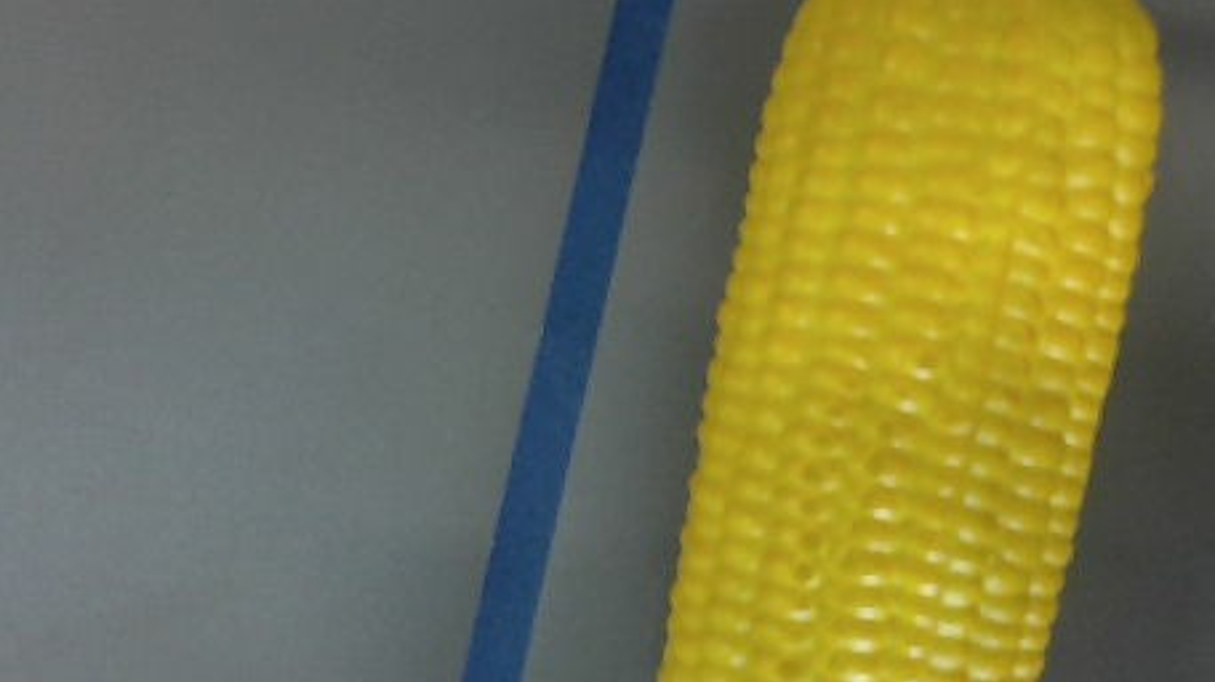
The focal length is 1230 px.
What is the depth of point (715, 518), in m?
0.154
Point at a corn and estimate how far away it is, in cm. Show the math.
Position in the image: (960, 126)
Edge pixels: (701, 429), (1078, 510)
Apparent size = √((1078 - 701)² + (510 - 429)²) = 386 px
Real size ≈ 4.9 cm
Depth = focal length · real size / apparent size = 1230 · 4.9 / 386 = 15.6 cm
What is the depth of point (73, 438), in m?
0.218
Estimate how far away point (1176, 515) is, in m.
0.178
